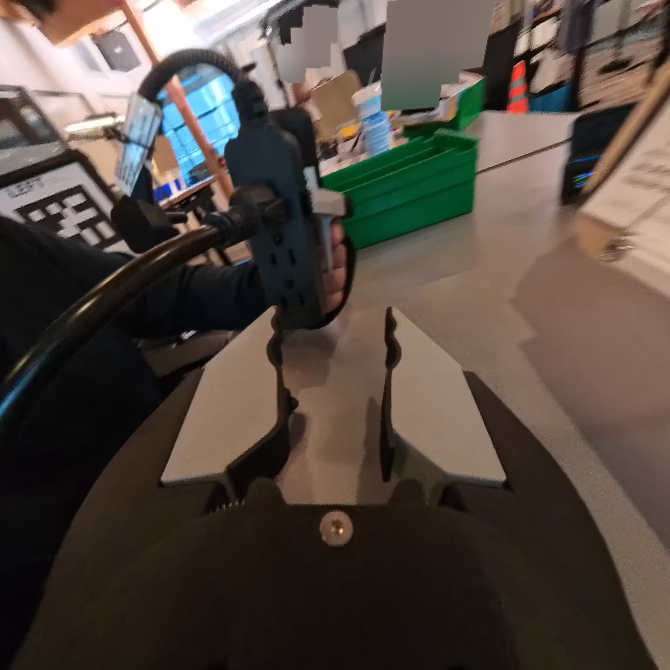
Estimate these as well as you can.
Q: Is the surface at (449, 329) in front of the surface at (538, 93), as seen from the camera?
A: Yes.
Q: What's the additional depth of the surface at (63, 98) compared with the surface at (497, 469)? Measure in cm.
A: About 344.9 cm.
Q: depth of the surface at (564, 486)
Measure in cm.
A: About 6.0 cm.
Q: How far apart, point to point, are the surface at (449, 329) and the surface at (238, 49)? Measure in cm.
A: About 692.3 cm.
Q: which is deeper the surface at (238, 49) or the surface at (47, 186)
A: The surface at (238, 49).
